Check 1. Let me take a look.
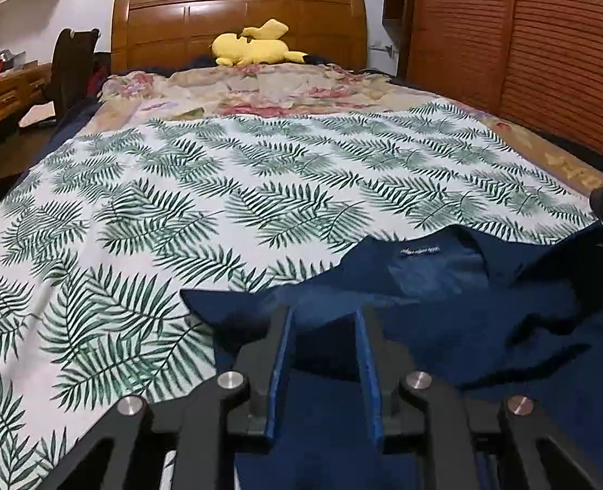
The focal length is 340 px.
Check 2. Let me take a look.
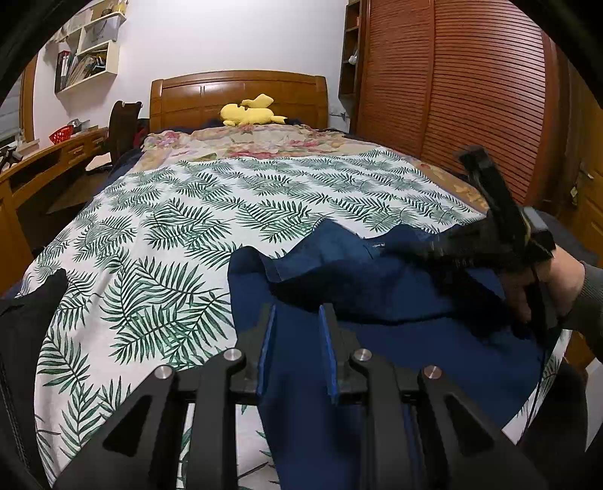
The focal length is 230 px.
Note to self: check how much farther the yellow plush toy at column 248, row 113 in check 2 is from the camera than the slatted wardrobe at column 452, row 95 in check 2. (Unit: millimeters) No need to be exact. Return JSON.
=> {"value_mm": 653}
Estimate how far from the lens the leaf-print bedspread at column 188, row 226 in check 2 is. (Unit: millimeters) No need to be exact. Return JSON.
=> {"value_mm": 397}
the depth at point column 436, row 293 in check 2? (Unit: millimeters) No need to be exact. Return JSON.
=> {"value_mm": 221}
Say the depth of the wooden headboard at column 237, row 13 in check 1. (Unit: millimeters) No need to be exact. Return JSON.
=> {"value_mm": 1461}
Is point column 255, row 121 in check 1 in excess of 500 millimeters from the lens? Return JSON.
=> {"value": true}
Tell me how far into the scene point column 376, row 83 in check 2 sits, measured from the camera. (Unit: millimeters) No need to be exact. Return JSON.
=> {"value_mm": 1244}
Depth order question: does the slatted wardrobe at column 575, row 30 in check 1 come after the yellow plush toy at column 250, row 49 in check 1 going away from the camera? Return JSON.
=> {"value": false}
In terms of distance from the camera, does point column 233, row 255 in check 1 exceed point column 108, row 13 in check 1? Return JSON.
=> {"value": false}
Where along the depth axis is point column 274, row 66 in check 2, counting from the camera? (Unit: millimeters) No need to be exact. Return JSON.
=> {"value_mm": 1459}
